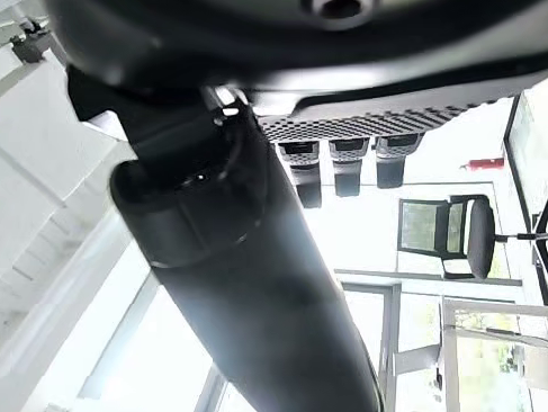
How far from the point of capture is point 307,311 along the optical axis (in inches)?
2.61

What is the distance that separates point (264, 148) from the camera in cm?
6.1

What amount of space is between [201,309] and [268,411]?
3.2 cm

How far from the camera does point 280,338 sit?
68 mm

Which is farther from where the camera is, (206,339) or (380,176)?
(380,176)

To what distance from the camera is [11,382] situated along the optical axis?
6.769 feet

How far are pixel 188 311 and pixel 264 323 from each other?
1.5 centimetres

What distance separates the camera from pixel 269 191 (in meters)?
0.060

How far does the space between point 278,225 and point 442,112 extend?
44 mm

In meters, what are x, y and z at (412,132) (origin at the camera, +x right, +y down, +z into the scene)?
(0.040, -0.021, 0.097)

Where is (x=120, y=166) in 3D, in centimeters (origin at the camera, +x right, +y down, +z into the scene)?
(-2.7, -0.7, 6.3)

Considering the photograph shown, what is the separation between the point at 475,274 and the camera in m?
1.789

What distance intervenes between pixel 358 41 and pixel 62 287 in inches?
109.85

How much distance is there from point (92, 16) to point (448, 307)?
5.701 feet

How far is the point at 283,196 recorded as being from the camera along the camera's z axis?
62 millimetres

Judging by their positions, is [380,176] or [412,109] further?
[380,176]

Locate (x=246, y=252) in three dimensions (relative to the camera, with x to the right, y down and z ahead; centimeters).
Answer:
(-0.5, 0.9, 6.1)

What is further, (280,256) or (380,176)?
(380,176)

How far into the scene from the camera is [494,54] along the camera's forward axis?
0.049 m

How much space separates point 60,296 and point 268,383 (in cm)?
276.3

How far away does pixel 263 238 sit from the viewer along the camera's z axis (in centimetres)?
6.1
